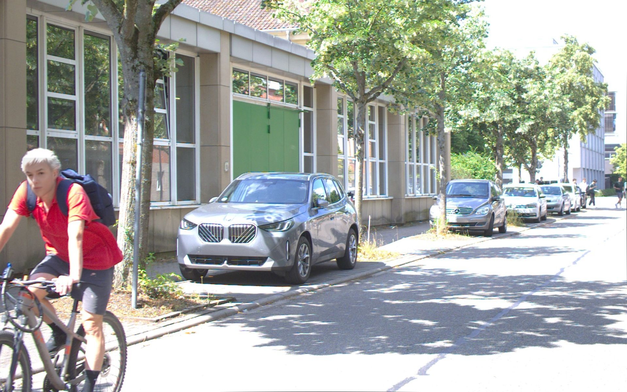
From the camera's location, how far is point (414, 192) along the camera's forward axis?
132 ft

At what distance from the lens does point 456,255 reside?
23.7 meters

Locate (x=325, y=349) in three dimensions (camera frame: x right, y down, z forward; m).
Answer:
(0.13, 1.44, 10.31)

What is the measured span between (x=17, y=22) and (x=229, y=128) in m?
7.71

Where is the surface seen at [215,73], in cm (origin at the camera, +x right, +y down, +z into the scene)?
(-198, -243, 2306)

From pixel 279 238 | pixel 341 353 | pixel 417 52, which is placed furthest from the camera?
pixel 417 52

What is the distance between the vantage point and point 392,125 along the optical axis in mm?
37545

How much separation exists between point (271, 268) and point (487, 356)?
6519 millimetres

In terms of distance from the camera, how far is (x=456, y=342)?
34.4 ft

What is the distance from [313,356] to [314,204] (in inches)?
299

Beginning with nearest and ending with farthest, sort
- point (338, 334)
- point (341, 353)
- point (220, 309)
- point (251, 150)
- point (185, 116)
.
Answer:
point (341, 353) < point (338, 334) < point (220, 309) < point (185, 116) < point (251, 150)

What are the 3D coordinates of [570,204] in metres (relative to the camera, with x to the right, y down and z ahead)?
(11.54, 0.57, 49.84)

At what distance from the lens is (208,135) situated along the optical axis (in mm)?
23100

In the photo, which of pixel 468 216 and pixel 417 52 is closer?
pixel 417 52

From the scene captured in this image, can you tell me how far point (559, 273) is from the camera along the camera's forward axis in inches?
724

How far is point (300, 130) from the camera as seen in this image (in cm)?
2864

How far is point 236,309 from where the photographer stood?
13319mm

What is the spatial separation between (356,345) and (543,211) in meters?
32.1

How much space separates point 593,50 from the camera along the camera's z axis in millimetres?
60400

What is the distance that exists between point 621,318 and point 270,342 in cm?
419

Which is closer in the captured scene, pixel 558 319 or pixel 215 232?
pixel 558 319

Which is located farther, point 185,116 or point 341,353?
point 185,116

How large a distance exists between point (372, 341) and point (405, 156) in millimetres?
26948
